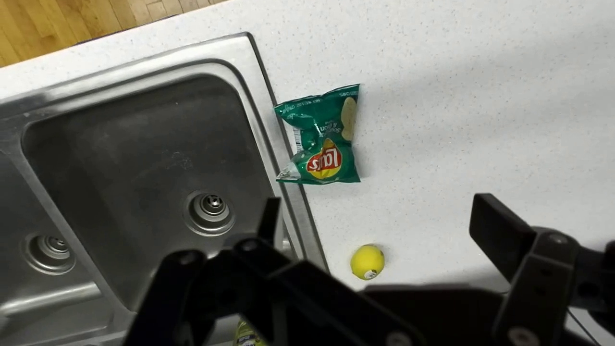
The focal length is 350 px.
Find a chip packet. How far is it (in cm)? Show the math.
Location: (331, 124)
Edges: (316, 95), (320, 184)
Size in the image = sqrt((320 - 316)^2 + (184 - 95)^2) = 89 px
Real size: about 12.8 cm
Depth = focal length * real size / size in the image = 350 * 12.8 / 89 = 50.3 cm
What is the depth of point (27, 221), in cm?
75.3
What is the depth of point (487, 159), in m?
0.570
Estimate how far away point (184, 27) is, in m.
0.477
